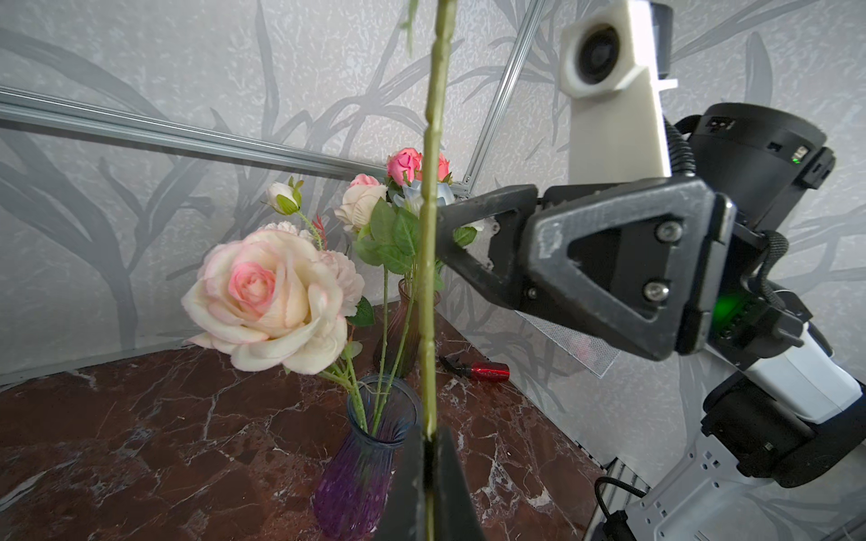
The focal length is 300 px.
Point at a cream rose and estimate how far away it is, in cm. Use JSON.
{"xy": [263, 301], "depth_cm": 15.8}
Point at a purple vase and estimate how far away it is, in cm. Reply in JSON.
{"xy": [350, 497], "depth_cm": 41.0}
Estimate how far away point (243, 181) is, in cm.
57.6
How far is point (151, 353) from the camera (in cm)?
57.9
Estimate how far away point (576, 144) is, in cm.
16.4
